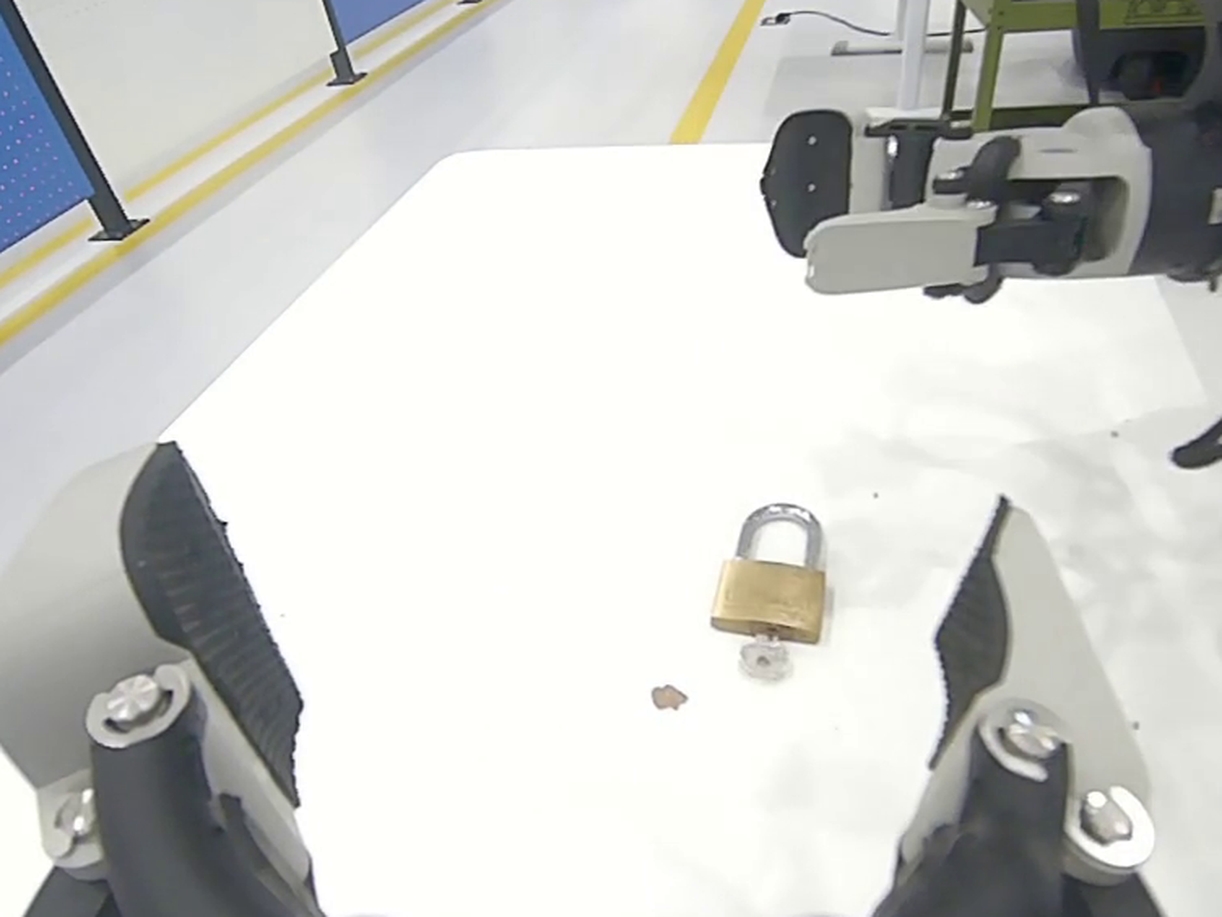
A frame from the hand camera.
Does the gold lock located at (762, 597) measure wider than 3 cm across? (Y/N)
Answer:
Y
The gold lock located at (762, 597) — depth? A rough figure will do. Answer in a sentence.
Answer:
The gold lock located at (762, 597) appears at a camera distance of 33 cm.
